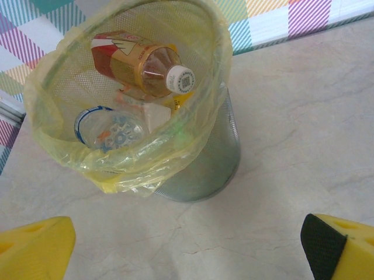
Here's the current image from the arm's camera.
Aligning with the orange bottle seen at [137, 58]. Lateral correction? Vertical correction?
0.06 m to the left and 0.04 m up, roughly.

Moving forward 0.48 m along where it's aimed, does the hand stay short of the orange bottle seen at [137, 58]? (Y/N)
N.

